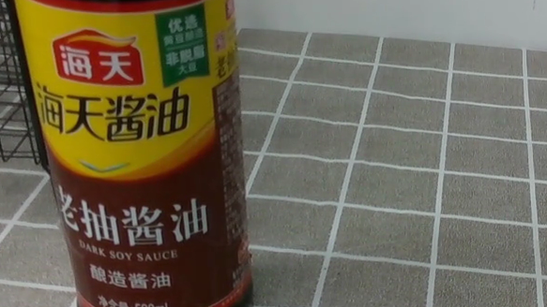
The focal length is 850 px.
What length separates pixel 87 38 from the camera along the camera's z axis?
9.77 inches

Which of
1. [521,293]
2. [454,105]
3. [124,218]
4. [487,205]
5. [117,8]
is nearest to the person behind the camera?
[117,8]

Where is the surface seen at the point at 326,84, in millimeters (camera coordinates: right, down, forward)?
(33, -44, 546)

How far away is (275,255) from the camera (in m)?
0.401

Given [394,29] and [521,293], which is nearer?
[521,293]

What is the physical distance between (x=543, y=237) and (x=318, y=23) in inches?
10.57

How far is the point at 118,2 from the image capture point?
24.3cm

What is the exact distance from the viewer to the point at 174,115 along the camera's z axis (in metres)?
0.266

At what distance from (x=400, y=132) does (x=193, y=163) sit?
0.772 feet

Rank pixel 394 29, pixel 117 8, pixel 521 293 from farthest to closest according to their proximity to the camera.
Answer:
pixel 394 29 > pixel 521 293 > pixel 117 8

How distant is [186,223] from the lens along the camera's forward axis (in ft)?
0.955

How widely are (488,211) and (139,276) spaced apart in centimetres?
19.8

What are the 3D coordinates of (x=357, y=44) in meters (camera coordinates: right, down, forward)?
(0.058, -0.076, 0.594)

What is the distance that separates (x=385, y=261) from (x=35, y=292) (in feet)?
0.503

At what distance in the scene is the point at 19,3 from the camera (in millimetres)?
255

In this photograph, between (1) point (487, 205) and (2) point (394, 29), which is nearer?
(1) point (487, 205)

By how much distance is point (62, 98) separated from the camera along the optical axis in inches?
10.32

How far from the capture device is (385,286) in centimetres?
37.8

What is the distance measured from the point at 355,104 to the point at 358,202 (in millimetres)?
105

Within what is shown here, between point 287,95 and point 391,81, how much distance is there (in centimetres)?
6.8

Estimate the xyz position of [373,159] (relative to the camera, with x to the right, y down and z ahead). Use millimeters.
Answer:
(55, 3, 470)

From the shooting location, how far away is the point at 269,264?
1.298 ft

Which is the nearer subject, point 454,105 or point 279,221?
point 279,221
